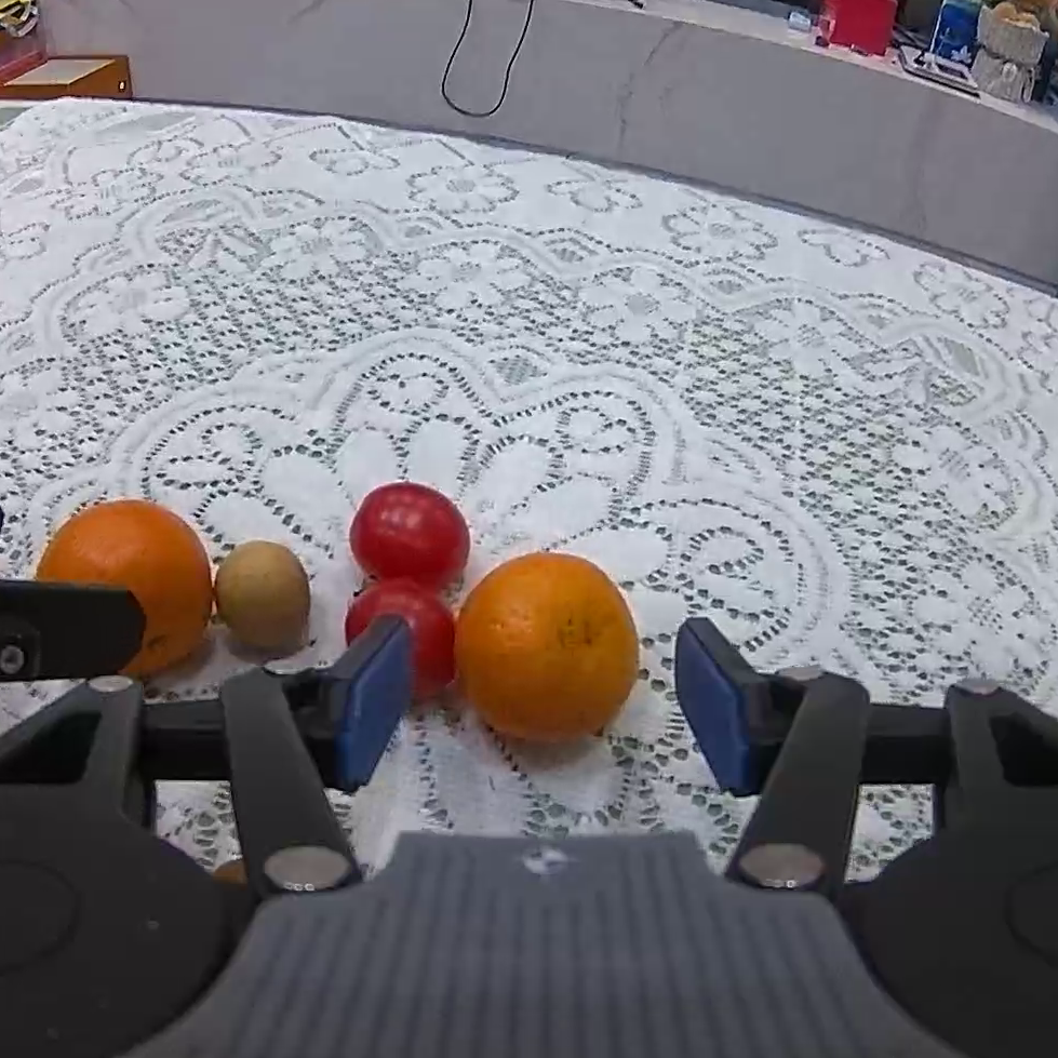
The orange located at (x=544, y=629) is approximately 42 mm in width.
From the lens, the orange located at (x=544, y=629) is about 173 mm away.
